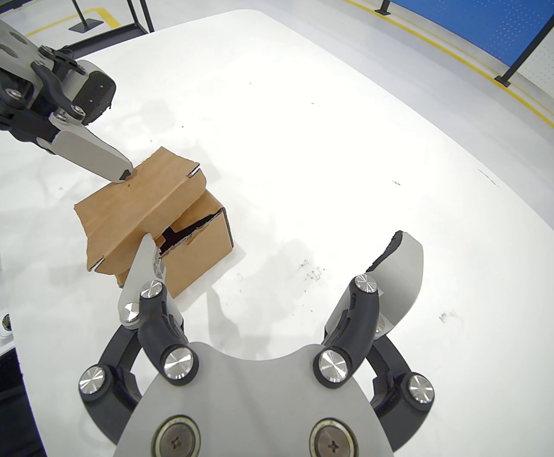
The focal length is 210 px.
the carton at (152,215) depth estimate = 130 mm.
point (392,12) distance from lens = 1911 mm.
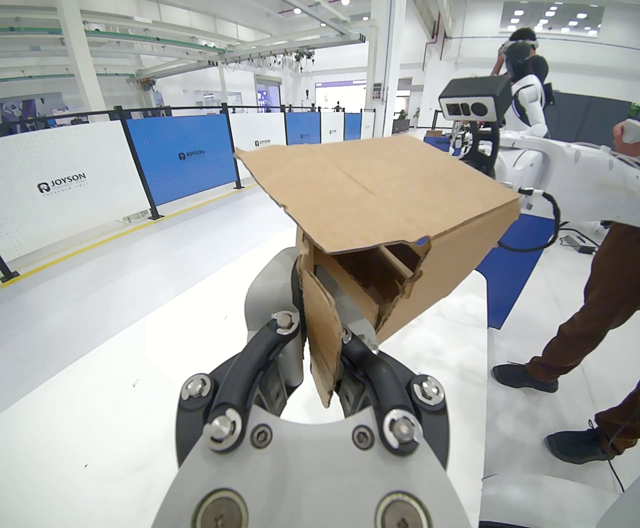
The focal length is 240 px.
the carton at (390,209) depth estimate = 89 mm.
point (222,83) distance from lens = 5196 mm.
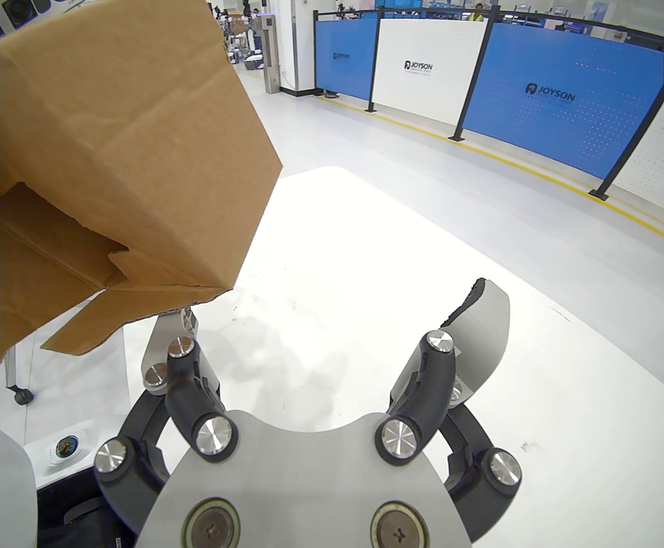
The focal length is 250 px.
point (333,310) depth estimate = 382 mm.
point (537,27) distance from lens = 1646 mm.
